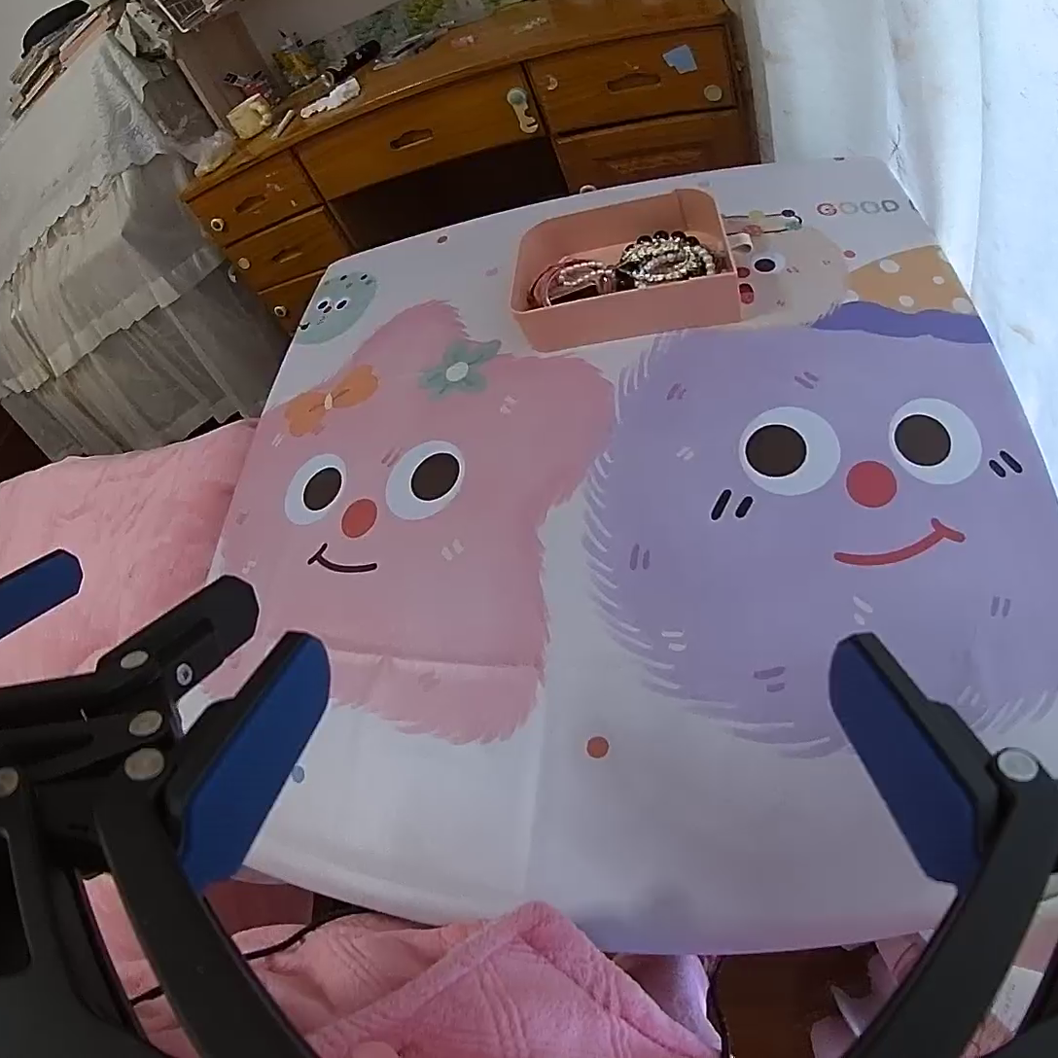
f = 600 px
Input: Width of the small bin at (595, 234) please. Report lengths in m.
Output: 0.183 meters
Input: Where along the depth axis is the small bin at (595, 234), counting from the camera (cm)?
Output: 52.1 centimeters
